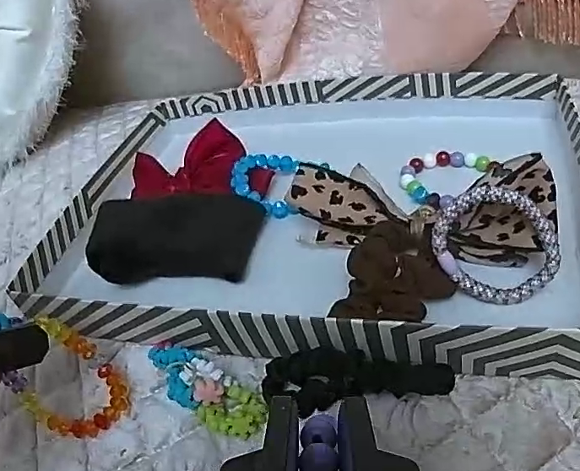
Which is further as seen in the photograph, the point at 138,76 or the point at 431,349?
the point at 138,76

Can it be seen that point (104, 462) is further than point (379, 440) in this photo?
Yes

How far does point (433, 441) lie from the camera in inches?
7.65

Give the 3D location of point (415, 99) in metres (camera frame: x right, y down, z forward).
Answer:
(0.093, -0.103, 0.373)

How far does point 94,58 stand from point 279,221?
44.8 centimetres

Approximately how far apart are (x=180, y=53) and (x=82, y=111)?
0.16 metres

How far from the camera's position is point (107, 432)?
0.771 ft

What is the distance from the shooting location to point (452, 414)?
20.2 centimetres

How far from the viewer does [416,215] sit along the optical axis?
27.0 centimetres

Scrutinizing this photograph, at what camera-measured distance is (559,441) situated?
17.7cm

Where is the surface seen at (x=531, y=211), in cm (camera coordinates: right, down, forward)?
(11.0, -1.3, 22.2)

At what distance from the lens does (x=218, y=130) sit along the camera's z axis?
0.36 meters

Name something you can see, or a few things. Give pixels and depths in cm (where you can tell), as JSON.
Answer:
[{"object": "silver ring band", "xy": [495, 244]}, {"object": "black scrunchie", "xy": [360, 379], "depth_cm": 21.2}, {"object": "rainbow bead bracelet", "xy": [83, 391]}, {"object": "striped box lid", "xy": [302, 336], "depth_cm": 22.1}, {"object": "purple bead bracelet", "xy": [319, 446]}]

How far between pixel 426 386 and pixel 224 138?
22.2 cm

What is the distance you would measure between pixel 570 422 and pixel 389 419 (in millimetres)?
78

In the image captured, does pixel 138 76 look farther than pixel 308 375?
Yes

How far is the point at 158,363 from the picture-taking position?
25.0 centimetres

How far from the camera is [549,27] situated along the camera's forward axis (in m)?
0.37
